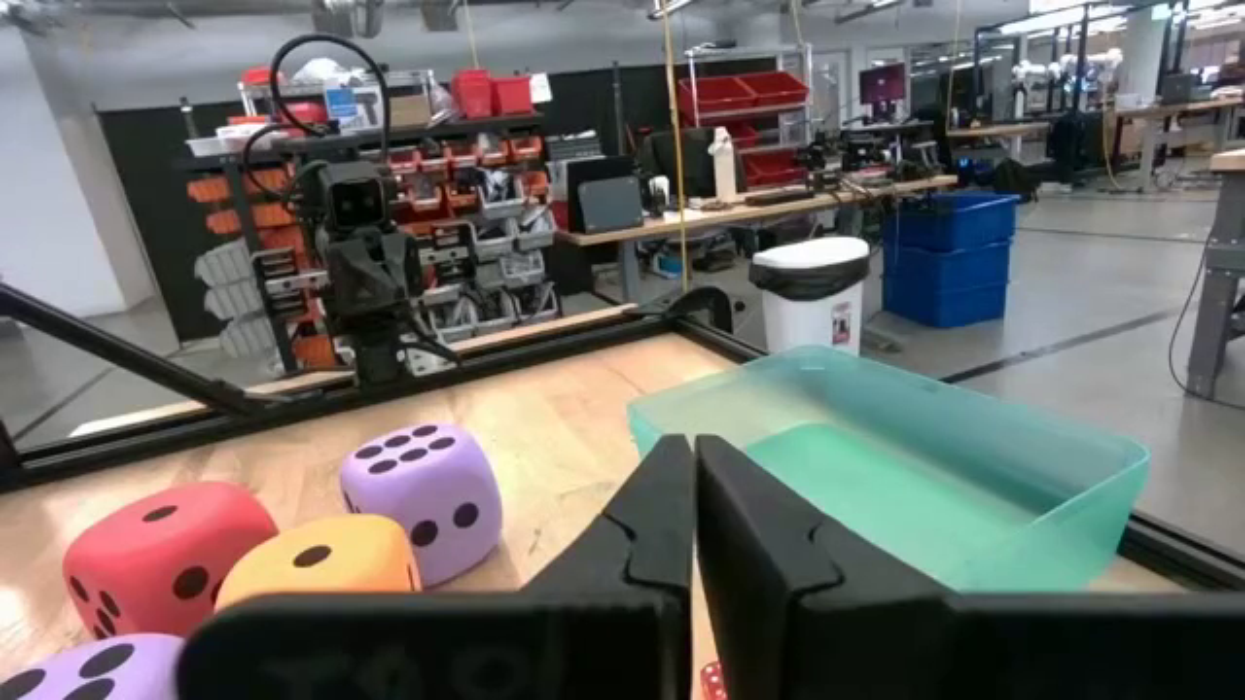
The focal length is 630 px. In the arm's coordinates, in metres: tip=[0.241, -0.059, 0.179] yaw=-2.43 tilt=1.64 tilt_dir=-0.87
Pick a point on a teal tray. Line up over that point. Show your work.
Teal tray: pixel (915, 467)
Where the gripper would land: below the picture
Offset right in the picture ≈ 0.172 m
Offset up in the picture ≈ 0.306 m
Picture right, in the arm's axes = (cos(yaw), sin(yaw)) = (cos(-2.43), sin(-2.43)) = (-0.757, -0.653)
Picture up, in the arm's axes = (-sin(yaw), cos(yaw)) = (0.653, -0.757)
Move = offset right * picture right + offset up * picture up = 0.172 * (-0.757, -0.653) + 0.306 * (0.653, -0.757) = (0.070, -0.344) m
New position = tip + move = (0.241, -0.059) + (0.070, -0.344) = (0.311, -0.403) m
Distance to move = sqrt(0.070^2 + (-0.344)^2) = 0.351 m
Lined up before the move (within 0.02 m)? 0.351 >= 0.02, so no
